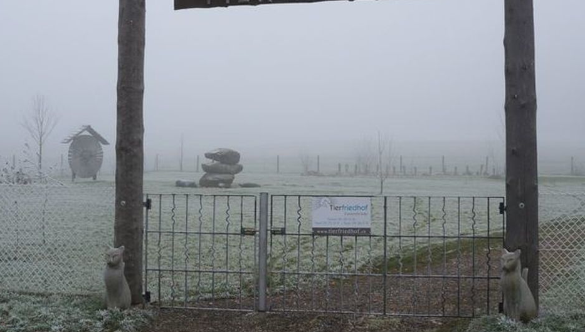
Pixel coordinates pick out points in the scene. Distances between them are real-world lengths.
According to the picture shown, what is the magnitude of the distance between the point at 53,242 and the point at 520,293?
8869 millimetres

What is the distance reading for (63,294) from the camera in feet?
24.9

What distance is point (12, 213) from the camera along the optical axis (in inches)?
368

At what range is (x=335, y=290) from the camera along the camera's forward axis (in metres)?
8.37

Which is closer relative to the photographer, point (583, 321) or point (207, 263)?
point (583, 321)

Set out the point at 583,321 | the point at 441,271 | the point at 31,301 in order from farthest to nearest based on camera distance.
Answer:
the point at 441,271
the point at 31,301
the point at 583,321

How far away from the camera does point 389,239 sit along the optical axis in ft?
44.6

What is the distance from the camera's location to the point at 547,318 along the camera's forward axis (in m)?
6.21

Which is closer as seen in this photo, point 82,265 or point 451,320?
point 451,320

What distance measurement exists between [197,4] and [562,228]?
10660 millimetres

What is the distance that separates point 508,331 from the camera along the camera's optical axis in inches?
230

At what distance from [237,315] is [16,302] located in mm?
2577

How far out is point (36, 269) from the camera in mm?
9378

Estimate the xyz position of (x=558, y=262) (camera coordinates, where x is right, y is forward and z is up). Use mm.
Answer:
(4491, 10253, -1619)

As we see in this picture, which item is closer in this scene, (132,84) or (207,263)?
(132,84)

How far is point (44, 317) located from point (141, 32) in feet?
10.6

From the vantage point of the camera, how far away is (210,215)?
17.8 meters

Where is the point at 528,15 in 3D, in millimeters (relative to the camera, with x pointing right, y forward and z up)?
(2412, 6084, 1536)

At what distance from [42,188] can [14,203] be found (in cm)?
55

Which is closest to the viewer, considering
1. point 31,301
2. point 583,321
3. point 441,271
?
point 583,321

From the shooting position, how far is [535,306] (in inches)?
242

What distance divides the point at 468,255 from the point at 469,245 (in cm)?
138

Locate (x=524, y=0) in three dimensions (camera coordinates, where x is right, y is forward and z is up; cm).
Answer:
(238, 609, 169)
